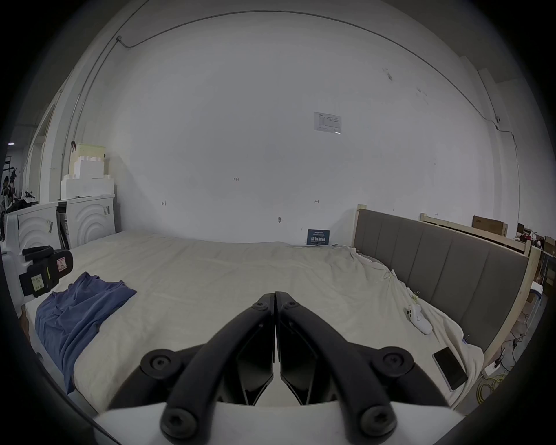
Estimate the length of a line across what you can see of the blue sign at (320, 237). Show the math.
Actual size ~ 17.5 cm
Edges: (307, 237), (329, 238)
Size in the image = sqrt((329 - 307)**2 + (238 - 237)**2) = 22 px
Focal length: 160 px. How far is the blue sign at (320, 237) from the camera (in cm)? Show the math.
Distance = focal length * actual size / size in the image = 160 * 17.5 / 22 = 127.3 cm
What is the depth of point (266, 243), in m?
1.179
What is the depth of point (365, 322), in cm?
40.2
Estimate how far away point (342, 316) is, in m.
0.437
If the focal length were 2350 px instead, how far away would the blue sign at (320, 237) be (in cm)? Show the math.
Distance = focal length * actual size / size in the image = 2350 * 17.5 / 22 = 1869.3 cm
